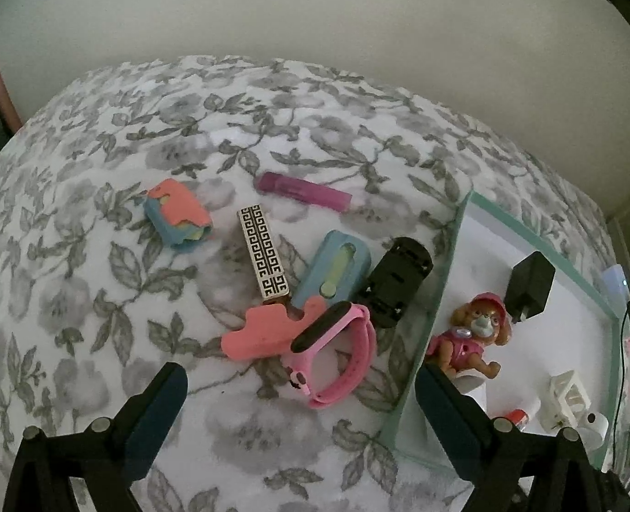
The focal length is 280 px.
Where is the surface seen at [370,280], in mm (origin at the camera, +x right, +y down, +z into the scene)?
(37, 16, 187)

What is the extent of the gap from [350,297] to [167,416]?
136mm

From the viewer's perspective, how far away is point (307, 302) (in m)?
0.179

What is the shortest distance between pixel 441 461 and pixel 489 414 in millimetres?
55

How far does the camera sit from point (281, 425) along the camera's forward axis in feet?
0.509

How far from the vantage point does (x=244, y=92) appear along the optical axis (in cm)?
33.2

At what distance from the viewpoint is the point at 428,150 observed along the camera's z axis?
11.86 inches

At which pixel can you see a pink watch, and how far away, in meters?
[333, 357], 0.181 meters

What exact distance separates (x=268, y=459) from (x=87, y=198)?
30.3cm

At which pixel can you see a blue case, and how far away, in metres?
[337,265], 0.198 metres

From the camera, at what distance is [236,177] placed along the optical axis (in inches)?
9.84

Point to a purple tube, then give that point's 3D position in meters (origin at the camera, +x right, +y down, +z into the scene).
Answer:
(305, 192), at (-0.007, -0.055, 0.238)

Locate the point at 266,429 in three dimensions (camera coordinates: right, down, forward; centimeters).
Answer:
(-3.0, 11.0, 15.3)

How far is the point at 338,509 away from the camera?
128 mm

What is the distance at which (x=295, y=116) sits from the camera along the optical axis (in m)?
0.305

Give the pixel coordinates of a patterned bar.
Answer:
(264, 251)

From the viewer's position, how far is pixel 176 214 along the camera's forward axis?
203mm

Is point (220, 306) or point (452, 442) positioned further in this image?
point (220, 306)

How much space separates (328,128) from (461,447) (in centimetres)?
31.1

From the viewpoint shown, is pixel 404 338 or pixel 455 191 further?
pixel 455 191

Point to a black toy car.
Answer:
(397, 283)

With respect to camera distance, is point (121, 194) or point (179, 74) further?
point (179, 74)
